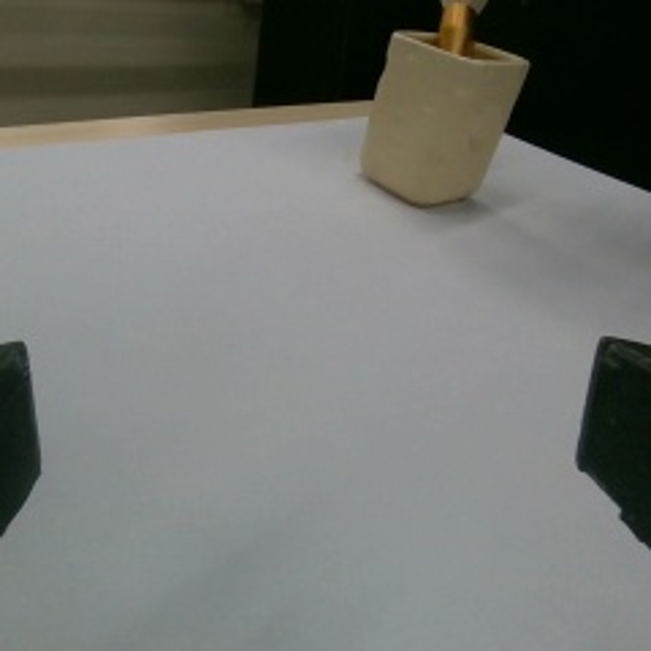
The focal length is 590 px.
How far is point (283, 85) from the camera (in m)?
1.48
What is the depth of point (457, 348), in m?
0.31
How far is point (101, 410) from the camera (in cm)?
23.4
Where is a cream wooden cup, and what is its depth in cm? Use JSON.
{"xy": [446, 93], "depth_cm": 40.0}
